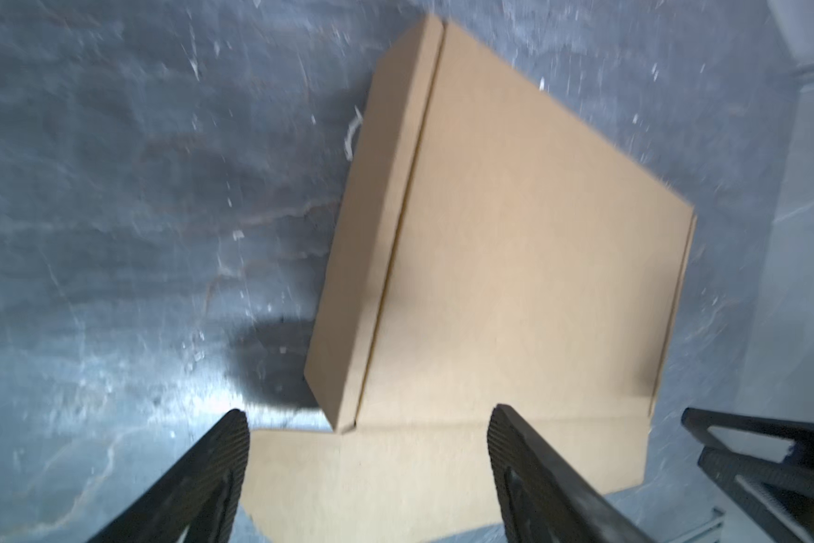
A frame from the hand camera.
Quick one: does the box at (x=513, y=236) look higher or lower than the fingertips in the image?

higher

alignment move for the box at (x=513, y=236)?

7.4 centimetres right and 2.2 centimetres up

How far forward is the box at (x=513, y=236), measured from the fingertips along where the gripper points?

around 8.4 centimetres

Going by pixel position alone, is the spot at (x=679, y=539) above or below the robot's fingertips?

below

